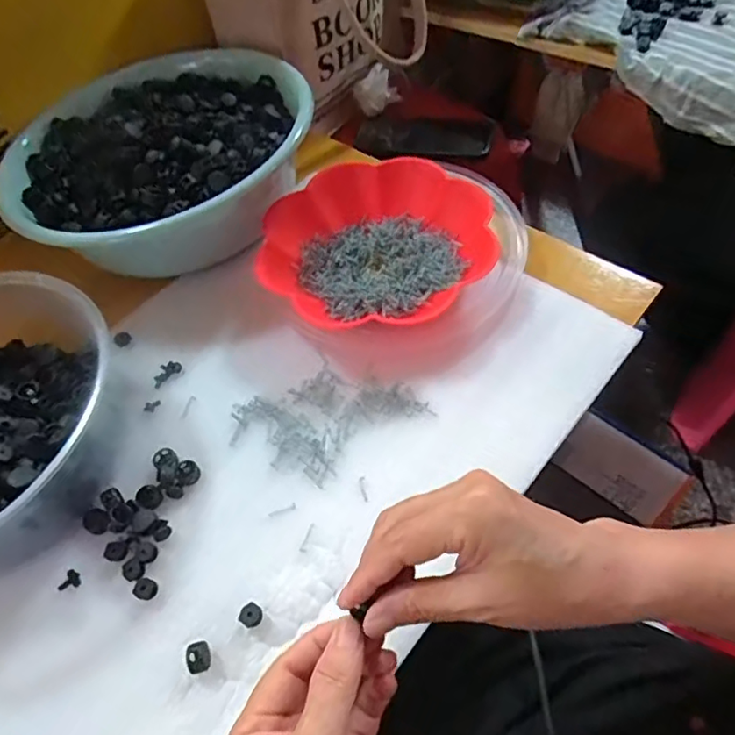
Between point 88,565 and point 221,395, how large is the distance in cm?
15.8

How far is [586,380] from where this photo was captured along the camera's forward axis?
1.464 ft

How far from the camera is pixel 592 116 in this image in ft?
2.821

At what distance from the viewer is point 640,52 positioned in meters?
0.582

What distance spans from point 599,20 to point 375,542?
1.982 feet

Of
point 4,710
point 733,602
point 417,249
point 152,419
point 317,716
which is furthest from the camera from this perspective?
point 417,249

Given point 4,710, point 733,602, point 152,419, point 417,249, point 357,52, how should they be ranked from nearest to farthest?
1. point 733,602
2. point 4,710
3. point 152,419
4. point 417,249
5. point 357,52

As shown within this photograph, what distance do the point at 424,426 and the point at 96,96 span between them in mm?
528

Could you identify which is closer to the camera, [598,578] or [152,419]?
[598,578]

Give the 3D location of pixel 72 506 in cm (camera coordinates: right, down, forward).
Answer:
(-22.1, 10.4, 42.3)

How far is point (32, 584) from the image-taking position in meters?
0.405

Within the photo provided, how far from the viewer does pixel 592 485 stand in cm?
71.5

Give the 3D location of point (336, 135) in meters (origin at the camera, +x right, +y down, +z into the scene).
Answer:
(-0.041, -0.303, 0.737)

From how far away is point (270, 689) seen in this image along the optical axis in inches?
10.99

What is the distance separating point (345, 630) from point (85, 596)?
0.723 ft

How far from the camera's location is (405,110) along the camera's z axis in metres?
0.738

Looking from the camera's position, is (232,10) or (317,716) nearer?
(317,716)

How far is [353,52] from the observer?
0.671 meters

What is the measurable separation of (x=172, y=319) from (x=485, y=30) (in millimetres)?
499

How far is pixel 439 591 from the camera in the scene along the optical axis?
0.906 ft

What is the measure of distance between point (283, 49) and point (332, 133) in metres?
0.120

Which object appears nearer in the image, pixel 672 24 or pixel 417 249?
pixel 417 249

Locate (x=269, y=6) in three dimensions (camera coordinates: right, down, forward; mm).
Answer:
(-104, -384, 601)
